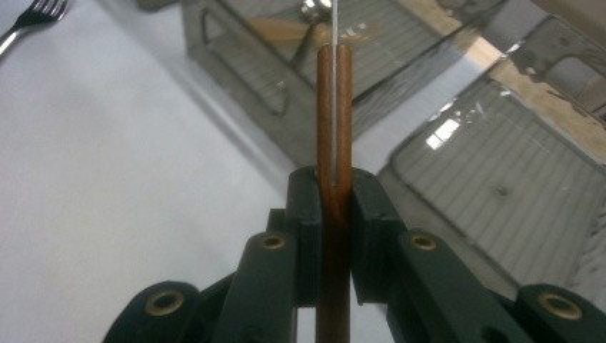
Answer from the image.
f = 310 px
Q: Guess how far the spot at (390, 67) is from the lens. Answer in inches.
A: ~12 inches
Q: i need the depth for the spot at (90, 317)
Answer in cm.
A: ~16 centimetres
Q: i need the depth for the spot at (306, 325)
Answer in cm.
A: ~18 centimetres
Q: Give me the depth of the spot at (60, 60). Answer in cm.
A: ~22 centimetres
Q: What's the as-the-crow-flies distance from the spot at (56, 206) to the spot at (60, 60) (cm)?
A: ~12 centimetres
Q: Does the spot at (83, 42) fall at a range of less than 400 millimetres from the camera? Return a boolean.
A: True
